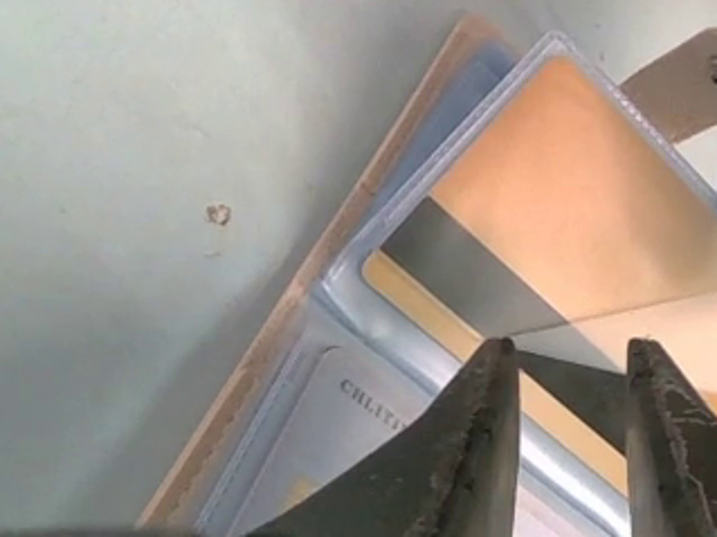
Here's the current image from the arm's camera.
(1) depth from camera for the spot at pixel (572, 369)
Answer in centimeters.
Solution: 19
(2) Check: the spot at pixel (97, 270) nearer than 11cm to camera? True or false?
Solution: false
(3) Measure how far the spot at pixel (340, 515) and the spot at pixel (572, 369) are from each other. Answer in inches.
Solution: 4
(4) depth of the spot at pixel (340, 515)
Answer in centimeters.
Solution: 8
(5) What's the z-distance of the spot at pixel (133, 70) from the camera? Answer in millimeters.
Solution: 170
